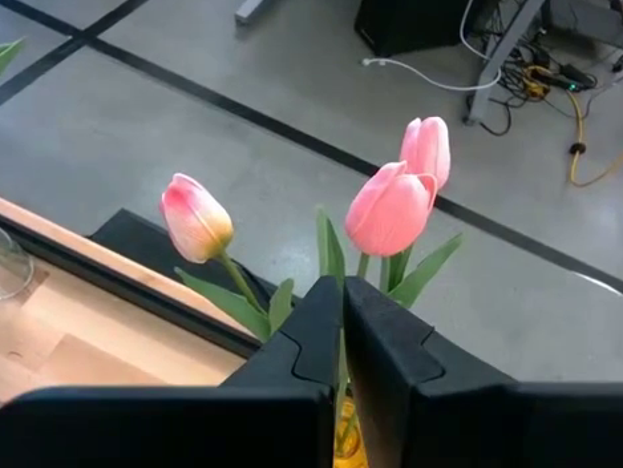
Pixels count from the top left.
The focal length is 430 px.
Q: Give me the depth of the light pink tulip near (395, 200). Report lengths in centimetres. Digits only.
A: 18.3
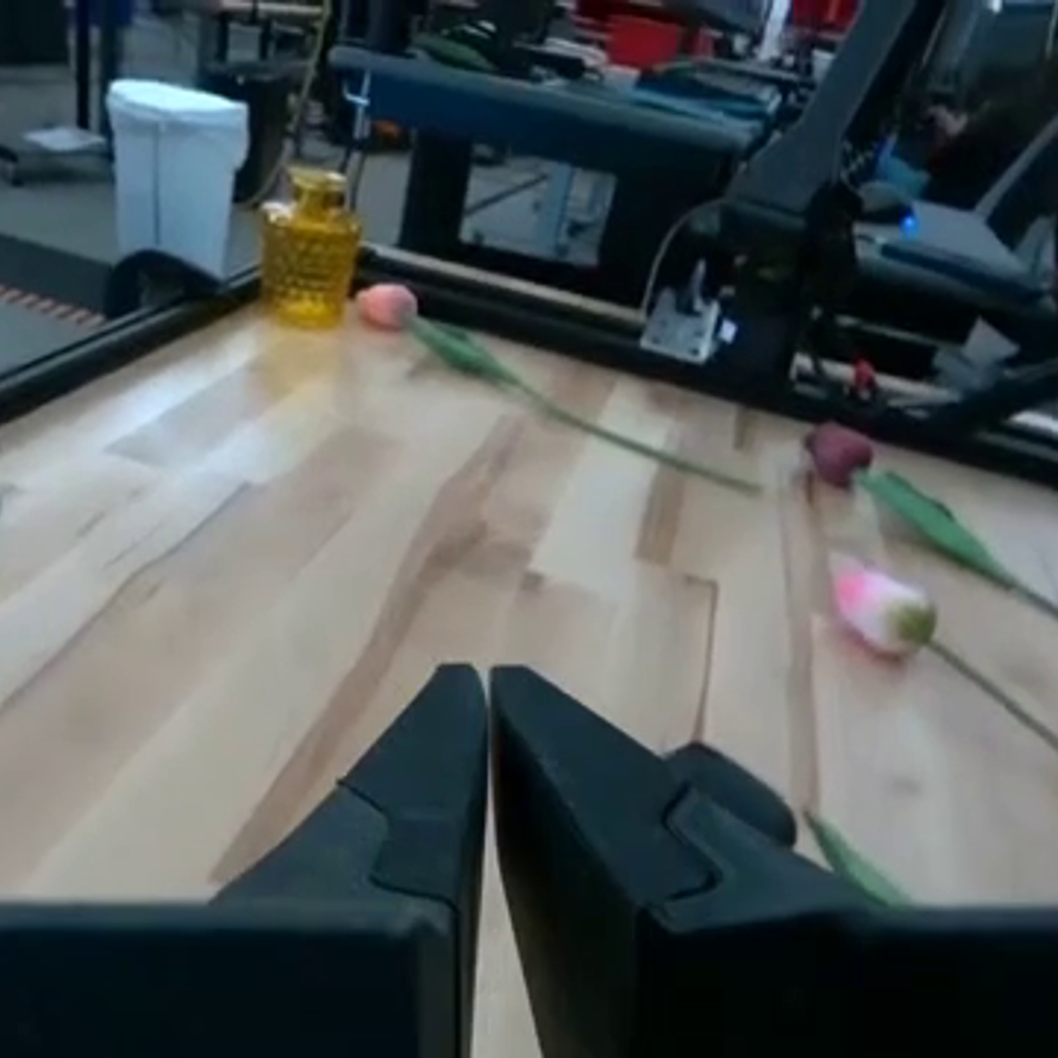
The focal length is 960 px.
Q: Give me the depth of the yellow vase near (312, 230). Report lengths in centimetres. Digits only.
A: 65.6
